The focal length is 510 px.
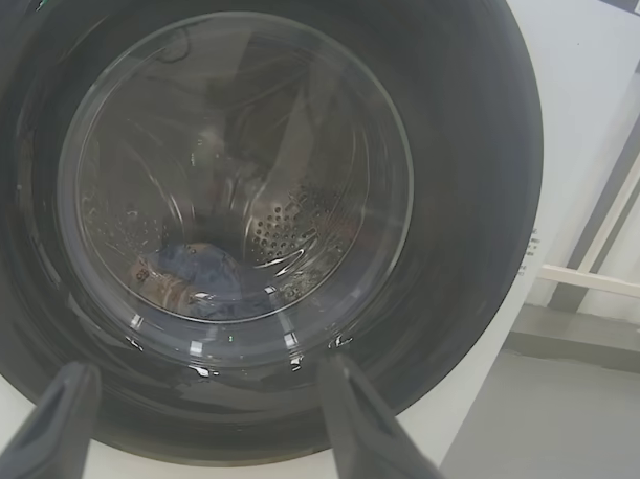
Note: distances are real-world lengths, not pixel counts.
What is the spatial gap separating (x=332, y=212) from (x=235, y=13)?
0.587ft

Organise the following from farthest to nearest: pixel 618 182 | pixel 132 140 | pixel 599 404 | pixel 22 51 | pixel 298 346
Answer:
pixel 618 182 > pixel 599 404 > pixel 298 346 > pixel 132 140 > pixel 22 51

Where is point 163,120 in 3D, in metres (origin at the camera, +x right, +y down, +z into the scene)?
(-0.124, -0.095, 0.407)

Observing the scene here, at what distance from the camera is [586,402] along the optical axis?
1439 millimetres

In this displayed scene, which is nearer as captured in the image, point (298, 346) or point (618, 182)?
point (298, 346)

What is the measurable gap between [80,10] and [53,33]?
0.023 metres

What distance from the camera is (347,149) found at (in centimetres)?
44.9

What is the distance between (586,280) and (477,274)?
1341 millimetres

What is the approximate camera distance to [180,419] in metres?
0.446

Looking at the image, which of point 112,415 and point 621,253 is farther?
point 621,253

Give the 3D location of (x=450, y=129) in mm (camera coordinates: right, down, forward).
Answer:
(99, -83, 433)

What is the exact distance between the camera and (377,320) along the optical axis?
485mm

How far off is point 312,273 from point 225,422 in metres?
0.164

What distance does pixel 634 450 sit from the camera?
4.096 ft

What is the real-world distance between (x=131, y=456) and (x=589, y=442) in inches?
44.32

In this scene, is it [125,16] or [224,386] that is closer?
[125,16]

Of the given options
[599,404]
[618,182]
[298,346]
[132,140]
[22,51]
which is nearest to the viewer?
[22,51]

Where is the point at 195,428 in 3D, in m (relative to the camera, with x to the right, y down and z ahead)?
(-0.115, 0.179, 0.452)

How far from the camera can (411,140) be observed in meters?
0.440

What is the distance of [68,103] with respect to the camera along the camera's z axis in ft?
1.225

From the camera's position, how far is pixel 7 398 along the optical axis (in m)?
0.425

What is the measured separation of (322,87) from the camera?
42.3cm

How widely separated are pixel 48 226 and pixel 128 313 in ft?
0.343
